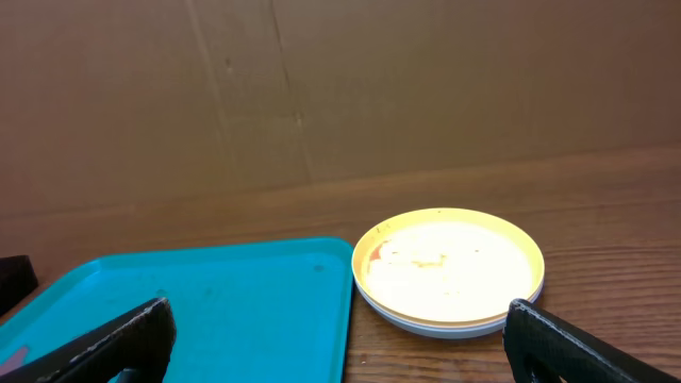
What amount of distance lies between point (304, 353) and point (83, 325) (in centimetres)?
28.2

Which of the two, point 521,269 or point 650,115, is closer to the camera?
point 521,269

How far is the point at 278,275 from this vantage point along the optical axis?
1.376 ft

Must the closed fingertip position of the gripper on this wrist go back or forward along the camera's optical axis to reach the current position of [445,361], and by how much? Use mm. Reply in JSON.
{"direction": "forward", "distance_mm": 184}

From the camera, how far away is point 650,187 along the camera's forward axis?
1.442 feet

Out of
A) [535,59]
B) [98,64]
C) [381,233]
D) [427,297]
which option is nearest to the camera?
[427,297]

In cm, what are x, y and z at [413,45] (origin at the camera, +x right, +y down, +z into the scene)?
(11.9, -22.7, 53.8)

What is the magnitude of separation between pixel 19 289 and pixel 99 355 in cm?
57.7

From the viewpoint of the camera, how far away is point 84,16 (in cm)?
59.5

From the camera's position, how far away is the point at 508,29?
1.661 ft

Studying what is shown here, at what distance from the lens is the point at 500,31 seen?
509 millimetres

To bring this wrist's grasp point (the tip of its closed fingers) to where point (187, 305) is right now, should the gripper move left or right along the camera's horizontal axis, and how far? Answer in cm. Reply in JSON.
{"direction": "left", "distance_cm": 17.2}

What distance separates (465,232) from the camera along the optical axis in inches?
15.99

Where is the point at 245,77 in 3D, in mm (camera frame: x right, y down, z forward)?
(-161, -198, 602)

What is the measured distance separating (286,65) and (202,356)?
1.484 feet

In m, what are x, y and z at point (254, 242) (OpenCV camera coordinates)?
(-0.121, 0.076, 0.506)

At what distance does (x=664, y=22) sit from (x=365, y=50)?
0.413 metres

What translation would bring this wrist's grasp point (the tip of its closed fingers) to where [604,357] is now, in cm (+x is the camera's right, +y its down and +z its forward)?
(4.8, -0.5, -3.3)

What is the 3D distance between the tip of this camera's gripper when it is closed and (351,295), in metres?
0.274

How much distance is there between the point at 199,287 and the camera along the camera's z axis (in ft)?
1.390

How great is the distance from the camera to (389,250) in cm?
40.5

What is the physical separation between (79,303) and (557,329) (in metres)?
0.541

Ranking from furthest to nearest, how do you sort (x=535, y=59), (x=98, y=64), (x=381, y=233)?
1. (x=98, y=64)
2. (x=535, y=59)
3. (x=381, y=233)

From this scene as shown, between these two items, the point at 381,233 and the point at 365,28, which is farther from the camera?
the point at 365,28

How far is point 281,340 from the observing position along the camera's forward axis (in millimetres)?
326

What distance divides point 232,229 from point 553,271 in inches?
17.31

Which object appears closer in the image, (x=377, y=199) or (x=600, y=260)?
(x=600, y=260)
